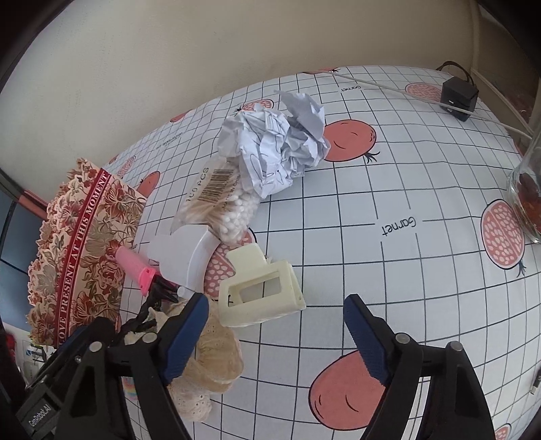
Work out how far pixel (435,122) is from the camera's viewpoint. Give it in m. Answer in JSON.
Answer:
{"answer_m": 0.153}
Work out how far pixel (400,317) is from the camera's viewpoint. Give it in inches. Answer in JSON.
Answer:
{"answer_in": 4.4}
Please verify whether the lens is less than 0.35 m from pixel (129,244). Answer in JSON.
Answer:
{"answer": true}
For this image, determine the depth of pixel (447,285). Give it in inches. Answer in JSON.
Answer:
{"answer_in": 4.1}
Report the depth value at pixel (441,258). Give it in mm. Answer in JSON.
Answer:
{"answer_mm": 113}
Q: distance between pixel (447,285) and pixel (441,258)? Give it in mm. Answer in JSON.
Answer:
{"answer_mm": 21}
